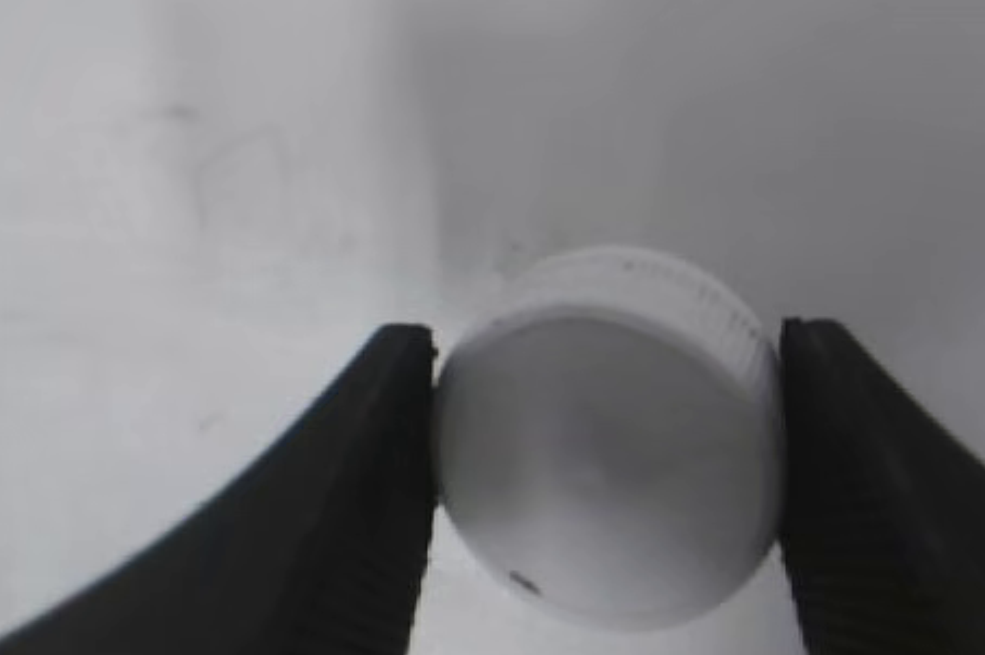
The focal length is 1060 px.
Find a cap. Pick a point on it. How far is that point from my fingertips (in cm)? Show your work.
Where the fingertips would meet: at (610, 405), depth ≈ 12.1 cm
Cap: at (610, 417), depth ≈ 11.2 cm
Forward = object depth - fingertip depth = 11.2 - 12.1 = -0.9 cm
Right of the fingertips ≈ 0.0 cm
Down from the fingertips ≈ -0.1 cm
Total distance = √(forward² + right² + down²) = √((-0.9)² + 0.0² + (-0.1)²) = 0.9 cm
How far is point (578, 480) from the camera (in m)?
0.11
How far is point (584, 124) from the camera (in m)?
0.13
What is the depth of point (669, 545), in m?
0.11
